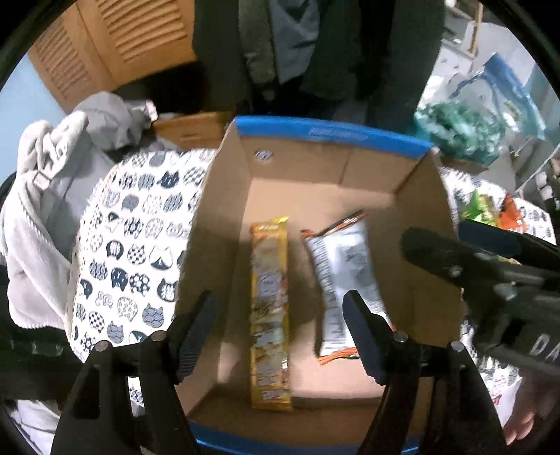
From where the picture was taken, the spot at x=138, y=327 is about 9.6 inches away.
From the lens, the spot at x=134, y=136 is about 19.8 inches away.
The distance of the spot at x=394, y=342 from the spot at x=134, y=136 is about 29.2 inches.
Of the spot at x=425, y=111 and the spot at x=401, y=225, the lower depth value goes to the spot at x=401, y=225.
